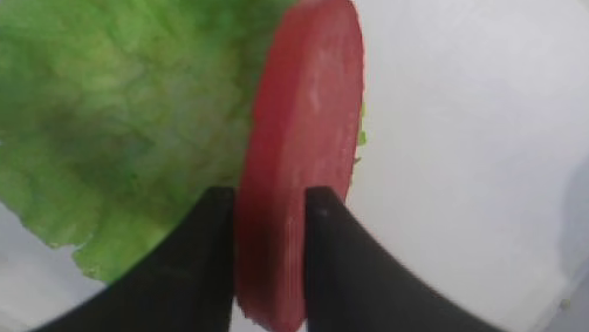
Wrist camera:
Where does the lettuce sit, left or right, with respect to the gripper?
My answer: left.

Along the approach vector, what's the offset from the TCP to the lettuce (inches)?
2.3 inches more.

